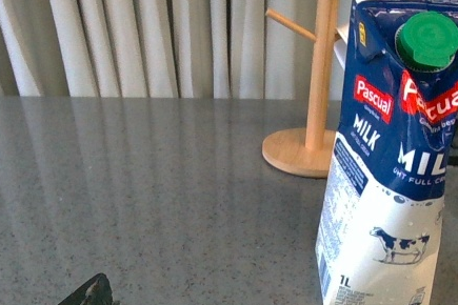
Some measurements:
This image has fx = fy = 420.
Prompt: For a person standing where the camera is and facing the same way, which hand, left or right, is nearer to the wooden mug tree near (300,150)?
Response: right

Prompt: From the camera's view, if a tape measure were pulled out from the gripper to reach the wooden mug tree, which way would it extend, right or left?
Response: right

